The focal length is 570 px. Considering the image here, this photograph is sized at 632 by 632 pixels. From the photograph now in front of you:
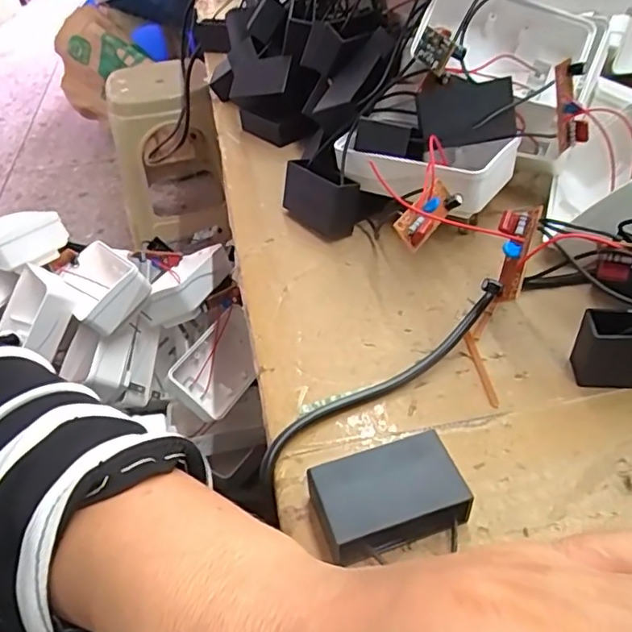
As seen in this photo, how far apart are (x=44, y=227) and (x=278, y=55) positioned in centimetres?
21.9

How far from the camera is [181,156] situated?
1915 millimetres

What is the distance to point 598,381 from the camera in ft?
0.773

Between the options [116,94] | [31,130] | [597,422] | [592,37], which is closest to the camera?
[597,422]

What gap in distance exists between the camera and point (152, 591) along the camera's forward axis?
0.142m

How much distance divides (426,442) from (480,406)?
42mm

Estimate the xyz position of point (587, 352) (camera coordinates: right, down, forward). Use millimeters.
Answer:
(114, 15, 239)

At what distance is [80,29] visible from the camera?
6.569 feet

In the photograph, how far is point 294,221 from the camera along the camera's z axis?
339 millimetres

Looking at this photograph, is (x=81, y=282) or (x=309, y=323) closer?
(x=309, y=323)

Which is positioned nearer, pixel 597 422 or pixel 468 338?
pixel 597 422

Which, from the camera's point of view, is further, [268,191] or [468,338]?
[268,191]

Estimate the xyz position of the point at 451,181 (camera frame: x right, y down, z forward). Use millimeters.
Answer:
(67, -66, 280)

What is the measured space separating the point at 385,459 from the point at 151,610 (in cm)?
8.8

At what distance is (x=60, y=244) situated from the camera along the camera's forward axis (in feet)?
1.460

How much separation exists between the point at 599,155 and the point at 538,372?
157mm

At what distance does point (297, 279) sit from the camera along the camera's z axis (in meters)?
0.297

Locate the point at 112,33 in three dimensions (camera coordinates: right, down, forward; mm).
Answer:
(-720, -999, 2013)

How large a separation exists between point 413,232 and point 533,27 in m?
0.166

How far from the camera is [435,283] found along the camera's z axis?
28.9 cm

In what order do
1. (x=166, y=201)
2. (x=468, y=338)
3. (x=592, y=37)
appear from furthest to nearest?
(x=166, y=201) > (x=592, y=37) > (x=468, y=338)

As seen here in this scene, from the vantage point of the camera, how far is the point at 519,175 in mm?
353
